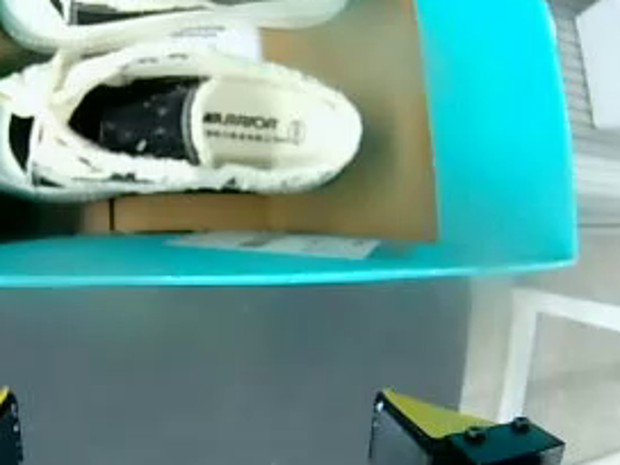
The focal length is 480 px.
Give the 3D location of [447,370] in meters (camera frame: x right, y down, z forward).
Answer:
(0.122, 0.116, 0.392)

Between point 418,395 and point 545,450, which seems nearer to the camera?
point 545,450

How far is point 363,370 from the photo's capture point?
373 millimetres

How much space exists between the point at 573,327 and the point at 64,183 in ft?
4.854

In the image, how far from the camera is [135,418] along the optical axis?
1.087ft

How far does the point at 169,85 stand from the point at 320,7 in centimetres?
13.0

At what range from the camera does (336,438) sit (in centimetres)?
37.0

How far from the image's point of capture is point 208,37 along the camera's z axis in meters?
0.337

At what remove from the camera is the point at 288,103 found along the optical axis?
0.315m

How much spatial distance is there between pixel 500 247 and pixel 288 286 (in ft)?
0.514

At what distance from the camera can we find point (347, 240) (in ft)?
1.010

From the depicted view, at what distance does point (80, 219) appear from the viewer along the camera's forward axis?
31.6 centimetres

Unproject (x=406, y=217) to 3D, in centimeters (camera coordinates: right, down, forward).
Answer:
(7.6, -1.1, 37.1)

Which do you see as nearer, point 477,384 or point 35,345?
point 35,345

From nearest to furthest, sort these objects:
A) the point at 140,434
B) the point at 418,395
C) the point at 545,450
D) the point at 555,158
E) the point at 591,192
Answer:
the point at 545,450
the point at 555,158
the point at 140,434
the point at 418,395
the point at 591,192

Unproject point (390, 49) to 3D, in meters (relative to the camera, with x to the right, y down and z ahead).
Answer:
(0.070, -0.145, 0.366)

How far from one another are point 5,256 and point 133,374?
5.98 inches

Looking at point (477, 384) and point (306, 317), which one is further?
point (477, 384)

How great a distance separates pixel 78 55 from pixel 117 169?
10.4 centimetres

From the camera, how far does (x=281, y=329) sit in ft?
1.171

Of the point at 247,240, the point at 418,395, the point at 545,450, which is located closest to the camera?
the point at 545,450

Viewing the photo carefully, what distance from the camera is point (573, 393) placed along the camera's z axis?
1.340m

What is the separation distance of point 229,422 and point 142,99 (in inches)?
9.66
